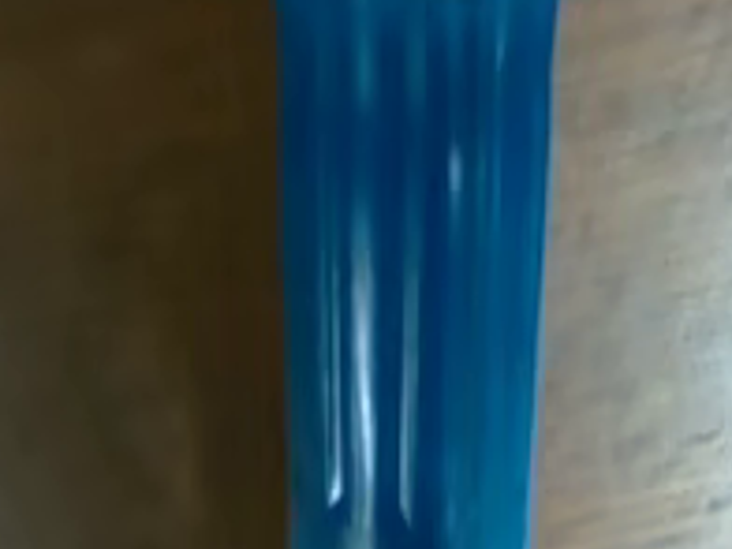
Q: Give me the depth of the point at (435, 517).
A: 7.1 centimeters.
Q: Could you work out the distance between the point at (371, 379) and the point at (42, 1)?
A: 3.1 centimeters.
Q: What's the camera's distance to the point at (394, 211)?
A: 6.5 centimeters.
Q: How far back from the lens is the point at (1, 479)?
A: 9.1 centimeters.
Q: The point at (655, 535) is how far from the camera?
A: 9.4 centimeters.
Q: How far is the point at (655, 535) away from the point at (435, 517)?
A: 3.0 centimeters.
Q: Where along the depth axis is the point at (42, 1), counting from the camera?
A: 7.6 centimeters.
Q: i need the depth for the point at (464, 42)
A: 6.2 centimeters.
